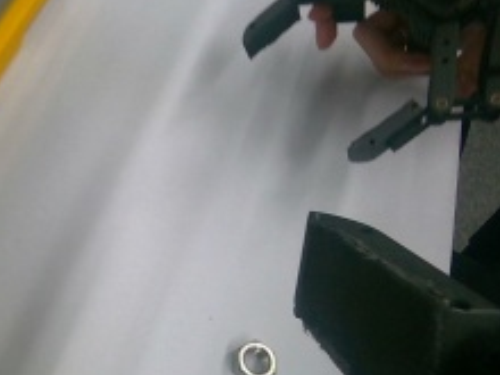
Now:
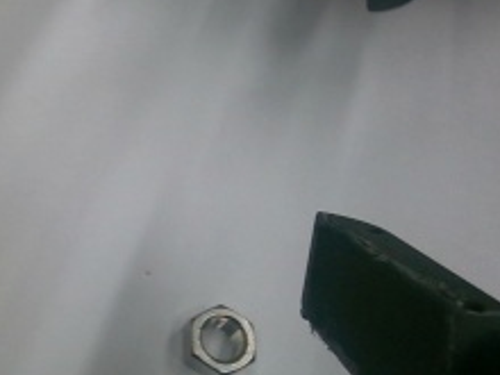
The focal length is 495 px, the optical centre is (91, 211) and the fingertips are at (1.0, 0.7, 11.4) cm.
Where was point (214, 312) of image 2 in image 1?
[252, 344]
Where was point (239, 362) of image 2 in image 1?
[266, 374]
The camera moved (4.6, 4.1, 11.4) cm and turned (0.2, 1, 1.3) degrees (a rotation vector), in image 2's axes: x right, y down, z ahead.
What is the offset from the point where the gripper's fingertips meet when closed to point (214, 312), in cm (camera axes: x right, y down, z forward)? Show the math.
Match in image 1: (252, 344)
Lens distortion: small
Corrected for the turn = (252, 344) rotated by (-0.2, -1, -1.3) degrees = (246, 342)
Shift in x = 246 - 214 = 32 px
Pixels from centre = 246 - 91 = 155 px
Depth = (focal length × move right - pixels from centre × move ahead) / shift = (495 × 4.6 - 155 × 11.4) / 32 = (2277 - 1767) / 32 = 510 / 32 = 15.9 cm
Right of the camera = (x - centre x) × depth / focal length = (214 - 91) × 15.9 / 495 = 4.0 cm
Down from the camera = (y - centre y) × depth / focal length = (312 - 211) × 15.9 / 495 = 3.2 cm
Offset = (right, down, depth) - fingertips = (4.0, 3.2, 15.9) - (1.0, 0.7, 11.4) = (3.0, 2.5, 4.5) cm
Between the fingers? no
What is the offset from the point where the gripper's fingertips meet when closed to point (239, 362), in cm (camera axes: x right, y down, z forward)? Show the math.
Match in image 1: (266, 374)
Lens distortion: small, but the point shifts too little to triangulate reliably
Estimated depth ≈ 15.2 cm
Right of the camera = (x - centre x) × depth / focal length = (239 - 91) × 15.2 / 495 = 4.5 cm
Down from the camera = (y - centre y) × depth / focal length = (362 - 211) × 15.2 / 495 = 4.6 cm
Offset = (right, down, depth) - fingertips = (4.5, 4.6, 15.2) - (1.0, 0.7, 11.4) = (3.5, 3.9, 3.8) cm
Between the fingers? no
